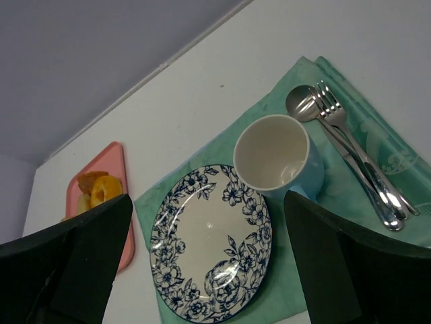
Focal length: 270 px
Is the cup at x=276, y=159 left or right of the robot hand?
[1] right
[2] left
[1] right
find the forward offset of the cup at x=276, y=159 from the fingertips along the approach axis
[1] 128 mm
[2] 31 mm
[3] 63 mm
[1] 128 mm
